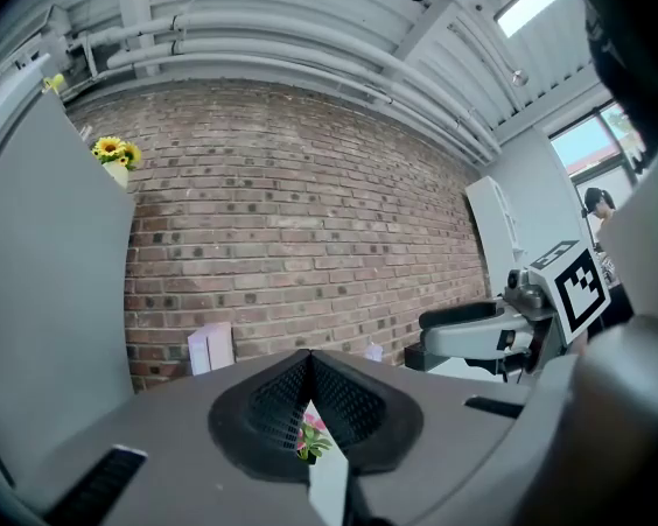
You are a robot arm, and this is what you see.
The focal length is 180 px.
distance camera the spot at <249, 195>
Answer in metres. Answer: approx. 0.638 m
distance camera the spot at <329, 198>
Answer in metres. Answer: approx. 0.792 m
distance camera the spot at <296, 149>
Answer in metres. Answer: approx. 0.778 m
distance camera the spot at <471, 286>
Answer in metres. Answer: approx. 1.221 m
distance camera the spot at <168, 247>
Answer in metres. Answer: approx. 0.479 m
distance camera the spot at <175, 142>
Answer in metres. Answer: approx. 0.532 m
